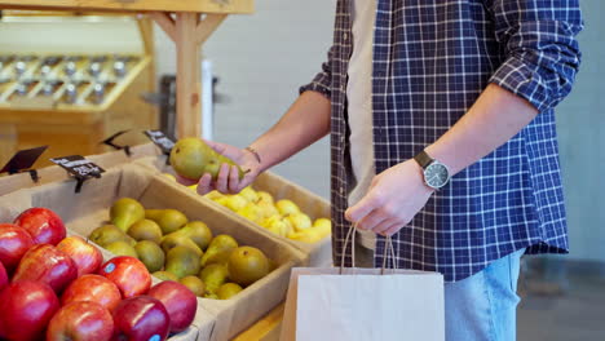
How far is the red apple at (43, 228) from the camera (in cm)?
145.9
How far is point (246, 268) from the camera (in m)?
1.832
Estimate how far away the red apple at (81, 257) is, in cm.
143.0
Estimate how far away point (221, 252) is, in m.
2.012
